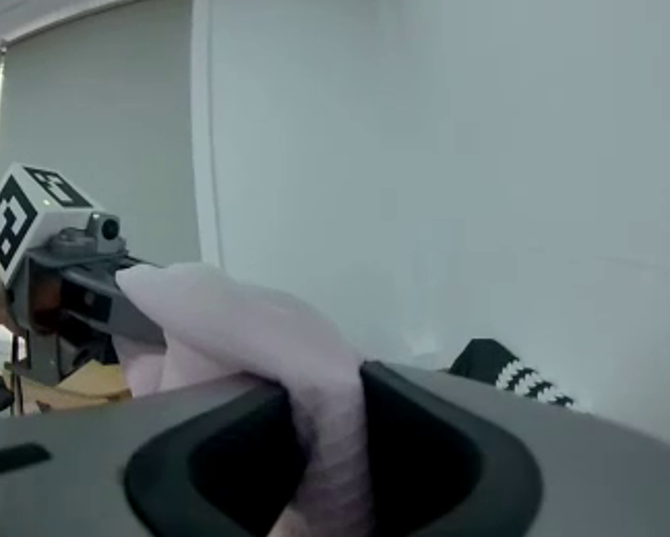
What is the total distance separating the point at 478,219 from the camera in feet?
2.806

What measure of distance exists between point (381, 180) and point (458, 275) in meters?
0.654

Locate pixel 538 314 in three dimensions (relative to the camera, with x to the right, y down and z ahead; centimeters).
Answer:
(45.6, 11.8, 63.8)

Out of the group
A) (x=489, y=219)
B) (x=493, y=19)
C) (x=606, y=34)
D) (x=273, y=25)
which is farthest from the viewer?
(x=273, y=25)

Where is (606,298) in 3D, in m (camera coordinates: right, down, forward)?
(0.457, 0.068, 0.434)

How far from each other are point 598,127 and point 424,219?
0.905m

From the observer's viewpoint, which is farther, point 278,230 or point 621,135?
point 278,230

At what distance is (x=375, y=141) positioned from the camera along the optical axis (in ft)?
4.705

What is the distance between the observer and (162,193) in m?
1.599

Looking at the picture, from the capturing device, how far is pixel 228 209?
1498mm

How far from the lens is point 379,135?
4.685 feet

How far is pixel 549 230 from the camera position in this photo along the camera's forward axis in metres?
0.571

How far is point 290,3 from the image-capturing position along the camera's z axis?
50.96 inches

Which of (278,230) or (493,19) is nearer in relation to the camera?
(493,19)

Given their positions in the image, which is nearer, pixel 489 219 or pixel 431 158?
pixel 489 219

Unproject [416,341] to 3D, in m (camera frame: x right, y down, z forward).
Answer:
(0.397, 0.365, 1.512)

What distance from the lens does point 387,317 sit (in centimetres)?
158.9

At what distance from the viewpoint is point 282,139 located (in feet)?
4.709

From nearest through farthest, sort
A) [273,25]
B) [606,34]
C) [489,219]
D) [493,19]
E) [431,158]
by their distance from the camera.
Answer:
1. [606,34]
2. [493,19]
3. [489,219]
4. [431,158]
5. [273,25]

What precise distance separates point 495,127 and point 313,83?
1.042 meters

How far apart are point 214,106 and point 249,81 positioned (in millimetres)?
224

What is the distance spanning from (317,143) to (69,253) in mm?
1398

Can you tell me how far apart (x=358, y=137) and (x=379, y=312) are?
88.9 centimetres
